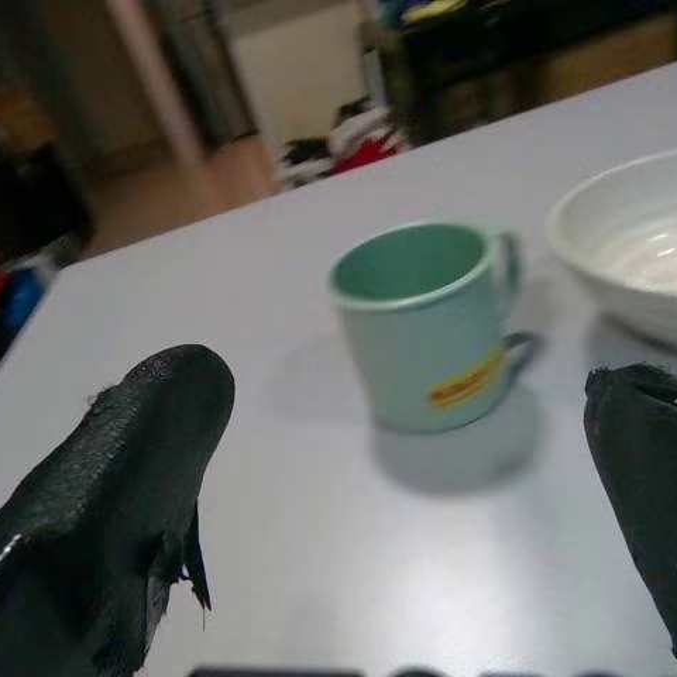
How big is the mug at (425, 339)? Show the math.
Physical size ≈ 10.6 cm
Opposite edges: (425, 223), (425, 430)
Size in pixels = 430 - 223 = 207 px
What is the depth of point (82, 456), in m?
0.065
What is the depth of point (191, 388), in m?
0.085
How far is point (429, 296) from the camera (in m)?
0.240
